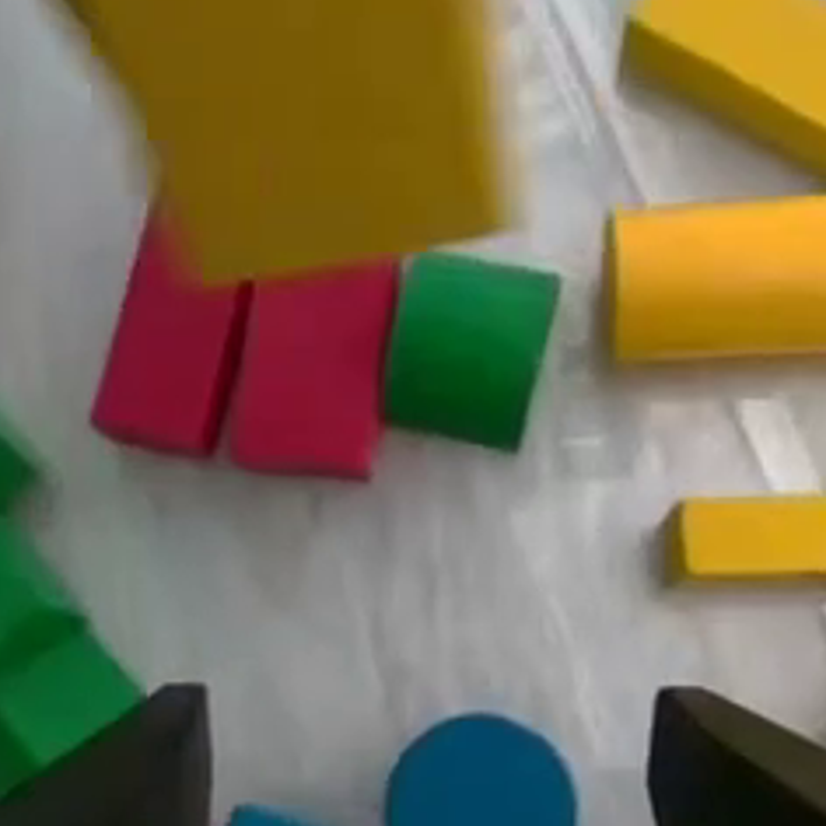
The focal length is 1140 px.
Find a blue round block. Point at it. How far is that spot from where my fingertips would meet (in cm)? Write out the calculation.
Where the fingertips would meet: pixel (422, 737), depth ≈ 10.9 cm
Blue round block: pixel (481, 806), depth ≈ 17.2 cm
Ahead = object depth - fingertip depth = 17.2 - 10.9 = 6.3 cm
Right of the fingertips ≈ 1.5 cm
Down from the fingertips ≈ 2.1 cm
Straight-line distance = √(ahead² + right² + down²) = √(6.3² + 1.5² + 2.1²) = 6.8 cm
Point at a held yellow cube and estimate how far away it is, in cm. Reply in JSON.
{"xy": [285, 75], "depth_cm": 8.9}
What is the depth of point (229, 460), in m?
0.25
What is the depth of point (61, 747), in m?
0.23
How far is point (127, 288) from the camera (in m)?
0.25
